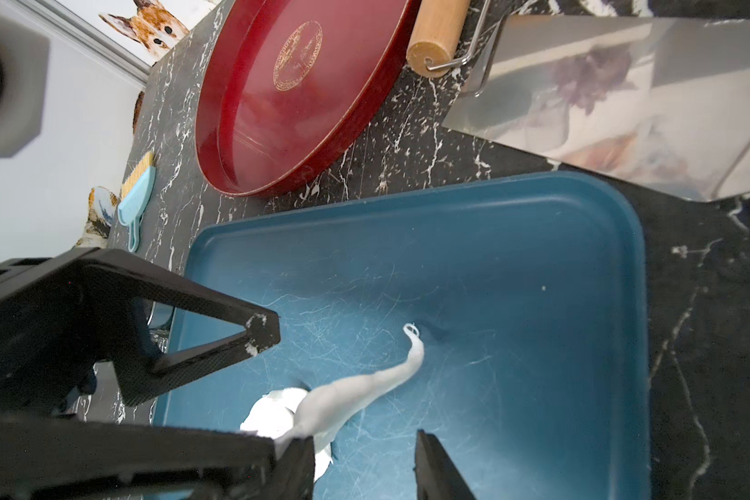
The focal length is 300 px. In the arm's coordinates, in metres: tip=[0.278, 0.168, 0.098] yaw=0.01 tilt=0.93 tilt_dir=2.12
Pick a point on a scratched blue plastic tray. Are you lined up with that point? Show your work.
Scratched blue plastic tray: at (509, 263)
Spot straight below the gripper: (451, 421)
Error right in the picture ≈ 0.036 m
Error up in the picture ≈ 0.072 m
Picture right, in the arm's axes = (cos(yaw), sin(yaw)) = (cos(0.01), sin(0.01)) = (1.000, 0.010)
Picture up, in the arm's axes = (-sin(yaw), cos(yaw)) = (-0.010, 1.000)
Move = error right × picture right + error up × picture up = 0.036 × (1.000, 0.010) + 0.072 × (-0.010, 1.000) = (0.035, 0.072) m
Target = tip + move = (0.278, 0.168) + (0.035, 0.072) = (0.313, 0.240) m
Distance to move = √(0.035² + 0.072²) = 0.080 m
Lined up (within 0.02 m)? 0.080 ≥ 0.02, so no
